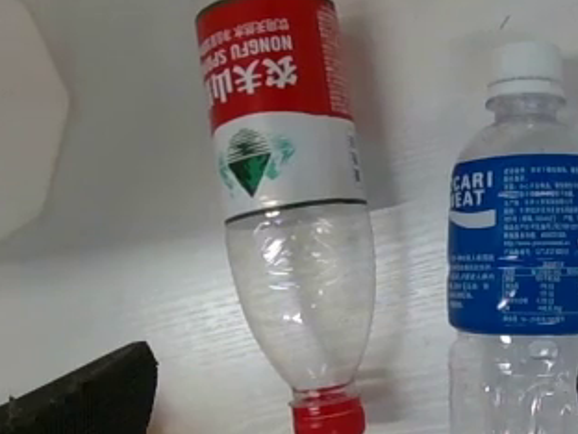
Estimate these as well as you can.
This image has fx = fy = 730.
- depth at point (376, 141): 14 inches
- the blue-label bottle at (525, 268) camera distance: 11 inches
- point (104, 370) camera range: 5 inches
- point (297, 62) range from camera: 12 inches
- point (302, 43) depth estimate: 12 inches
